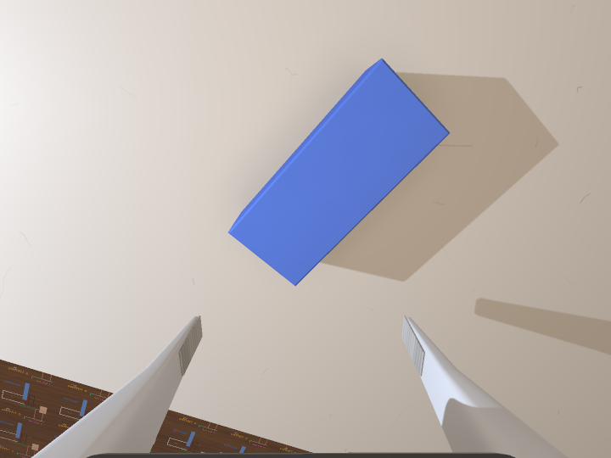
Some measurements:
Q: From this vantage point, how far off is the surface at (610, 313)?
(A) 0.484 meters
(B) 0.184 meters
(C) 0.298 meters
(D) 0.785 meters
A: (C) 0.298 meters
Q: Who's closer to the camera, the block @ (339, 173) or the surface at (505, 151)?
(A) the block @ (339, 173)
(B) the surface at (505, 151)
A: (A) the block @ (339, 173)
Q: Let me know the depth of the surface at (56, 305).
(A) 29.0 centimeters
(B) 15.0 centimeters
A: (A) 29.0 centimeters
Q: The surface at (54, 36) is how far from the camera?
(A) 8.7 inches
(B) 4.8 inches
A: (A) 8.7 inches
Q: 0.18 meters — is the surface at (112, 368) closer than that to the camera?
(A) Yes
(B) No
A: (B) No
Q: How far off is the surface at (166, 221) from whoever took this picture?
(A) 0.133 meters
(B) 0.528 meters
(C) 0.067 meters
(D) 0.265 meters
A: (D) 0.265 meters
